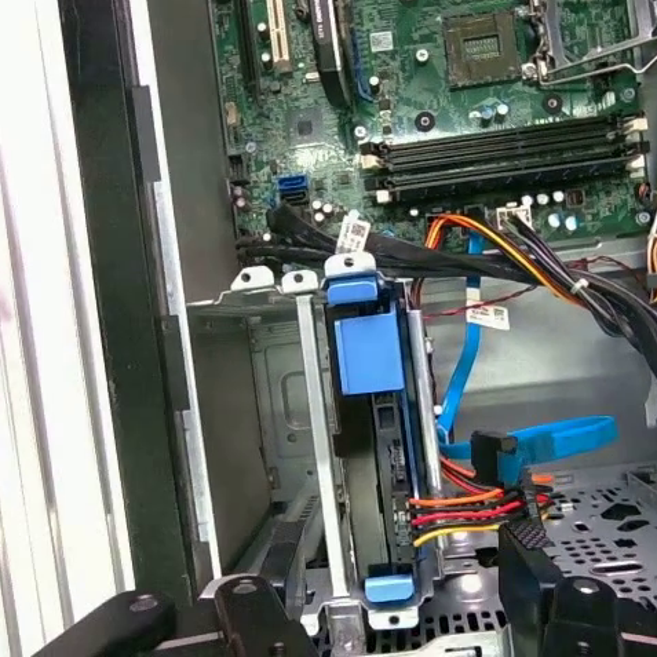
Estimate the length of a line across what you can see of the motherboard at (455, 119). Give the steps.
Real size: about 24.1 cm
Edges: (223, 119), (642, 119)
Size in the image = 642 - 223 = 419 px
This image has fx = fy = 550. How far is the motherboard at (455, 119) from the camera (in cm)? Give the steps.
Distance = focal length * real size / size in the image = 550 * 24.1 / 419 = 31.6 cm
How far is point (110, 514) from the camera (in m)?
0.36
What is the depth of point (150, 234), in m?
0.18
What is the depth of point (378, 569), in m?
0.19
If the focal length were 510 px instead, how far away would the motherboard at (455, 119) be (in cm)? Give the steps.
Distance = focal length * real size / size in the image = 510 * 24.1 / 419 = 29.3 cm
